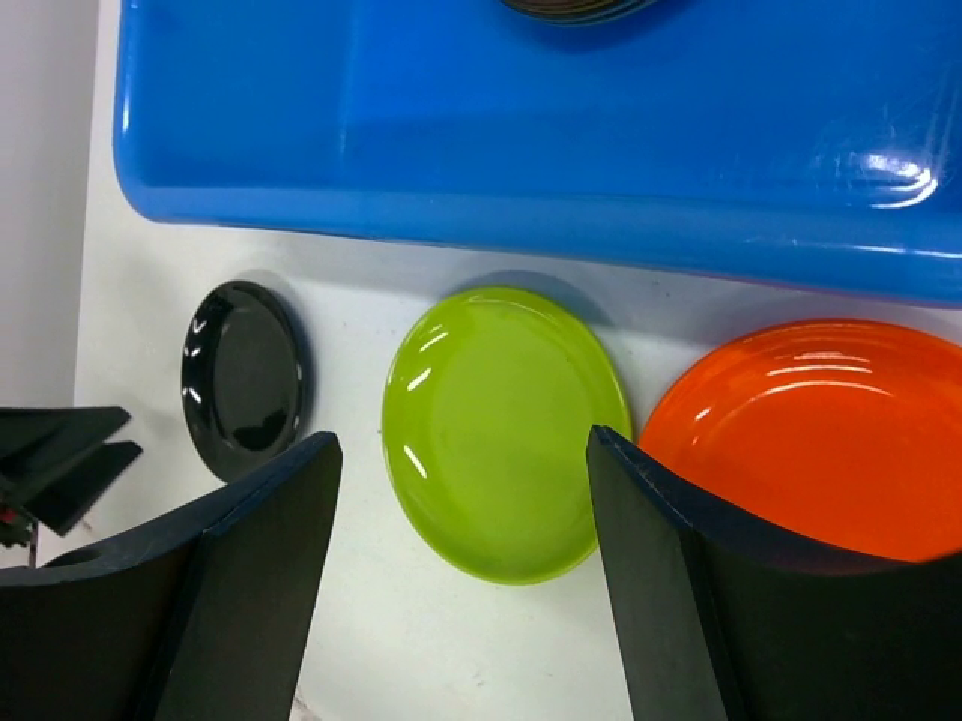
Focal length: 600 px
camera-relative depth of the black plate seen at (244,376) versus the orange plate seen at (819,436): farther or closer?
Farther
If the orange plate seen at (819,436) stays put, which way does the black plate seen at (244,376) go to reach it, right or left?
Right
When the green plate seen at (504,428) is moved to the orange plate seen at (819,436), does it go right or left in the photo?
Right
Say the robot moves its gripper 5cm forward in the direction it's pointing. Would the fingertips end up short of where they'd be level with the green plate seen at (504,428)? True or false?
True
